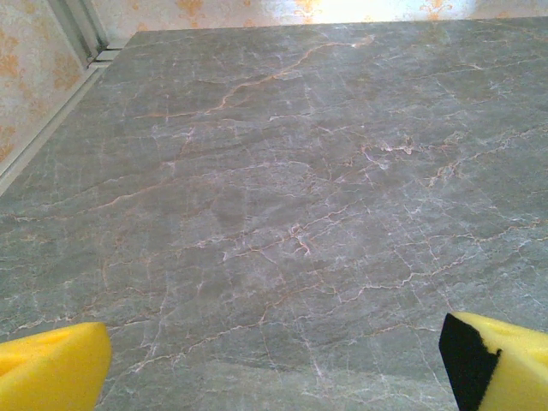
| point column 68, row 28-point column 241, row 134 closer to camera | point column 241, row 134 |
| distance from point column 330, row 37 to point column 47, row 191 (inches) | 12.3 |
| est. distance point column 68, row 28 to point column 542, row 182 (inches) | 20.3 |
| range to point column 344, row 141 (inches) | 10.0 |
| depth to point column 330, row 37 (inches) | 14.4 |
